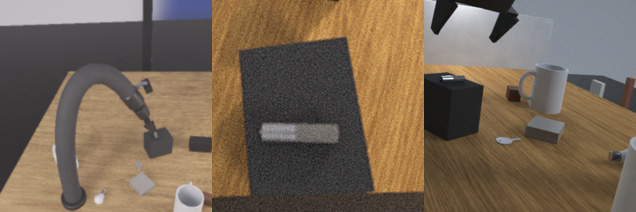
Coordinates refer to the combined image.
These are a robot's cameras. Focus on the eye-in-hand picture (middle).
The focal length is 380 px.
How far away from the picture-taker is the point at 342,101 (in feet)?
0.764

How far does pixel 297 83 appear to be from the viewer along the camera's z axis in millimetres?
234

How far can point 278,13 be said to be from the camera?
0.340 meters

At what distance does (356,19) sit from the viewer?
1.119 ft

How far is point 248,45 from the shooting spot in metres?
0.332

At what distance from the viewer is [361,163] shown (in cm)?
22.5

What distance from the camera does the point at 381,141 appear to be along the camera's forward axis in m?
0.318
